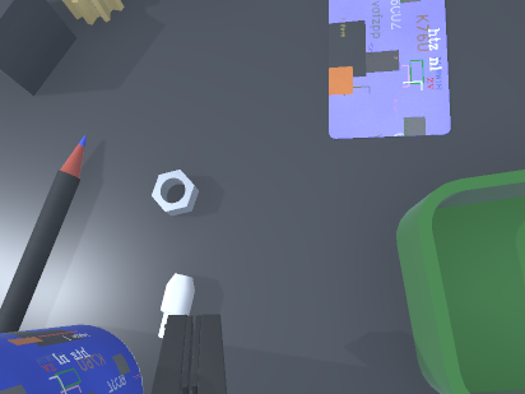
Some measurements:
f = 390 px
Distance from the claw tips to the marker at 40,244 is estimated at 10.6 centimeters.
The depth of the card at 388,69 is 18.7 centimeters.
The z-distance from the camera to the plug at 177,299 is 17.9 centimeters.
